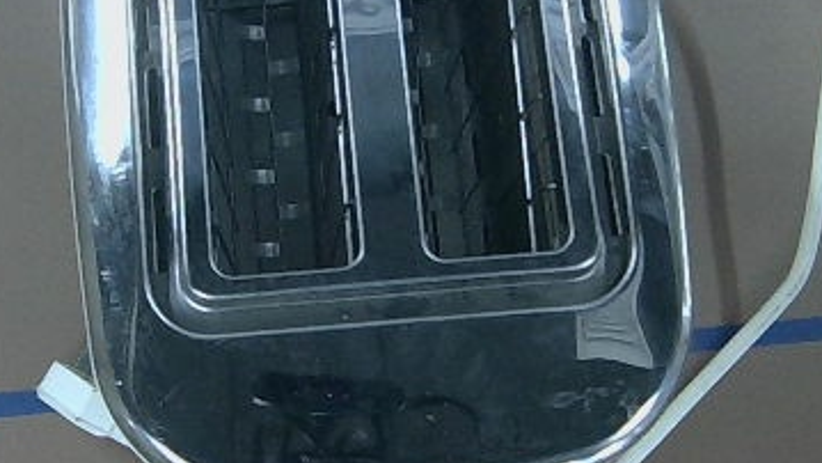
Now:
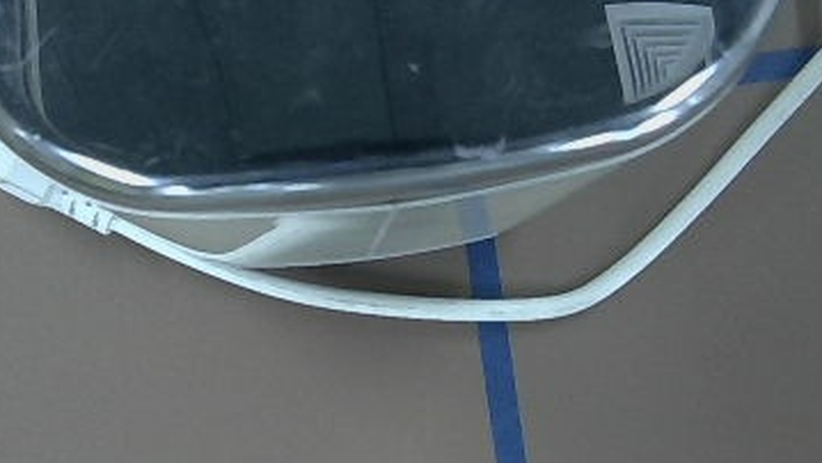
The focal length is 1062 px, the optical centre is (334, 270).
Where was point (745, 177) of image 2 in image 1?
[679, 430]
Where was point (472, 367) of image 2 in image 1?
out of view
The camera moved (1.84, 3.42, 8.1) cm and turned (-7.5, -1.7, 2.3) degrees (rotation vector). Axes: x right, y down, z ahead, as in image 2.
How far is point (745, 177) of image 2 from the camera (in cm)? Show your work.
Same point in image 1: (679, 430)
Lens distortion: small
Without the rotation = (679, 430) rotated by (7.5, 1.7, -2.3) degrees = (714, 276)
Disparity in y = 276 − 177 = 99 px
Pixels from centre = 276 − 270 = 6 px
Depth = (focal length × move down − pixels from centre × move ahead) / disparity = (1062 × 3.42 − 6 × 8.1) / 99 = (3632.04 − 48.6) / 99 = 3583.44 / 99 = 36.2 cm
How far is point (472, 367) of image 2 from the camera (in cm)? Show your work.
Same point in image 1: out of view, so can't triangulate
Depth by eye ≈ 35.8 cm
